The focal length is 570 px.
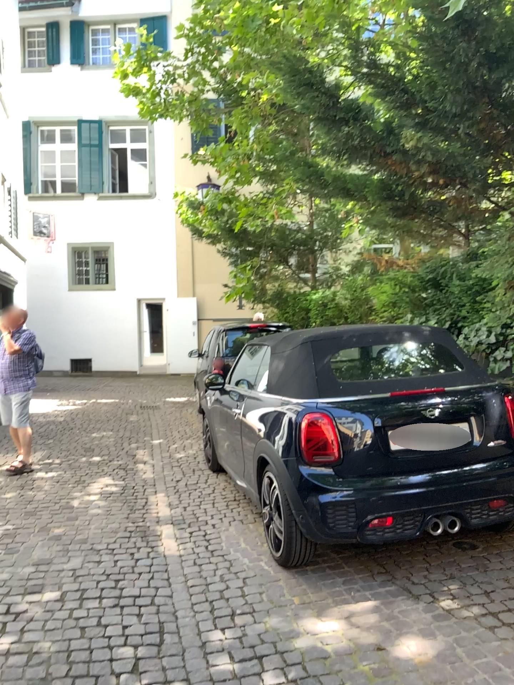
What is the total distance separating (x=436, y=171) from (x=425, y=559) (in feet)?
10.3

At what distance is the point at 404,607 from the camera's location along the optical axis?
286cm

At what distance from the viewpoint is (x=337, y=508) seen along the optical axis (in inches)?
122

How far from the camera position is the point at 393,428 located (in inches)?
128

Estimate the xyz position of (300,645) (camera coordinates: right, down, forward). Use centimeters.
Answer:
(19, 137, 258)

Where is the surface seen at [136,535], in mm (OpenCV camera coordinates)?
(-854, 1369, 4023)

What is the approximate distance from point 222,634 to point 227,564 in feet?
2.73

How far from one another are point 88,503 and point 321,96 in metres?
3.98

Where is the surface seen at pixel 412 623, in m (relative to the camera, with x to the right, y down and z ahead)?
(0.73, 1.34, 2.71)

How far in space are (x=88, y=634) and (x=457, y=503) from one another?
2.05m

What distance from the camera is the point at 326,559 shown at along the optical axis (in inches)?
138

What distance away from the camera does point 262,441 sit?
3766 mm

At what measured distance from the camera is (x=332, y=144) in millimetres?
4984

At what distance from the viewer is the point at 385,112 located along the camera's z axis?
183 inches

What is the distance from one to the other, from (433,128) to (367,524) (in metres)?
3.27

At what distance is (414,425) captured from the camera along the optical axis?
328cm

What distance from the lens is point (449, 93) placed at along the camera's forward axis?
4.19m

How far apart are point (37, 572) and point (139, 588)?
0.68m
